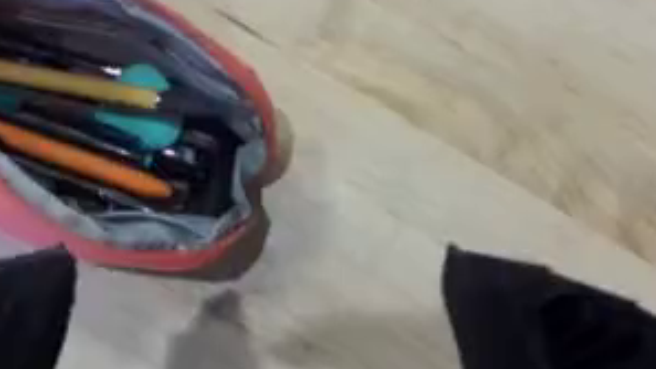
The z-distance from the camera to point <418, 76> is seventeen inches.
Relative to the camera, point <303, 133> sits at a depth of sixteen inches.
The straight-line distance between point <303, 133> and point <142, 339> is five inches.
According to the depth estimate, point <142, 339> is sixteen inches from the camera.
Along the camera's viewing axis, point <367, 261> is sixteen inches out.
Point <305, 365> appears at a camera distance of sixteen inches.
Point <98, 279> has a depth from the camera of sixteen inches.
